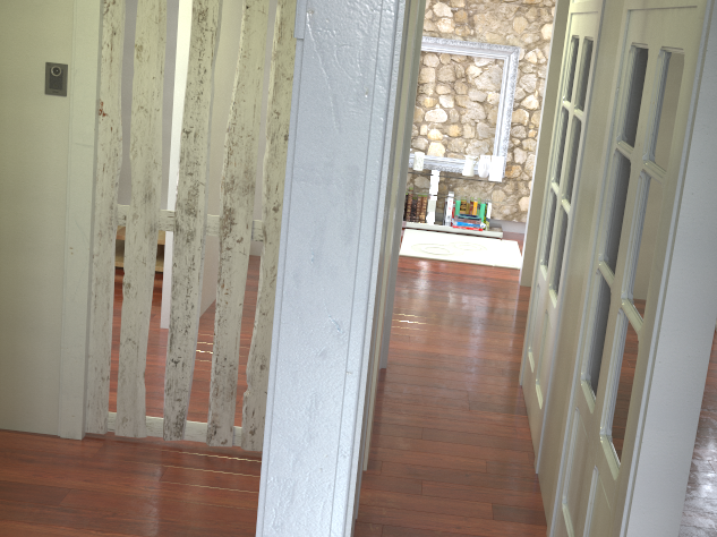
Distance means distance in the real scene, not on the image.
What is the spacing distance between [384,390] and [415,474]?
3.23ft

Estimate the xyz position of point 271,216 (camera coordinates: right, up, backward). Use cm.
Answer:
(-37, 22, -428)

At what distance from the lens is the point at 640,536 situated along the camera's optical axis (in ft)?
8.78

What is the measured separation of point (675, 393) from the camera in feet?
8.43

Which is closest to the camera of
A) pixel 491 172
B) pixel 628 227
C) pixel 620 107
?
pixel 628 227

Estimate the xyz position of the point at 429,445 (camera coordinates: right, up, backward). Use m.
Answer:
(0.34, -0.84, -4.80)

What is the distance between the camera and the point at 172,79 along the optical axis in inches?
304

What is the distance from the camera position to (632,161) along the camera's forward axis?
3134 mm

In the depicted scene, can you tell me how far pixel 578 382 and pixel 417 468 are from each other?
1.09 meters

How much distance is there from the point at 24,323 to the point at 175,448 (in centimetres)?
85

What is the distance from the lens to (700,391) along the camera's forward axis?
8.41 ft

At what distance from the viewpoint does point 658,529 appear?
267 cm

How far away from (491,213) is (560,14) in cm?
282

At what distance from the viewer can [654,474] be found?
2630 millimetres

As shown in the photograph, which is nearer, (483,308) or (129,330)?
(129,330)

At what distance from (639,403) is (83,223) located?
2.59 metres

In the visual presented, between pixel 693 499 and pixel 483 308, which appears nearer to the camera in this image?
pixel 693 499

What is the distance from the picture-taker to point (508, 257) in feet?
28.5

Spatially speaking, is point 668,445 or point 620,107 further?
point 620,107

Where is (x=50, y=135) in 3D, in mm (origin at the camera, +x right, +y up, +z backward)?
(-1279, 556, -4250)

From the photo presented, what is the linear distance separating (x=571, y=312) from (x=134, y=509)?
1.90 meters

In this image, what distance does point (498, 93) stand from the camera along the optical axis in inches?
374

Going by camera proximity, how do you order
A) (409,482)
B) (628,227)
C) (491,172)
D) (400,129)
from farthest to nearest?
(491,172), (409,482), (400,129), (628,227)
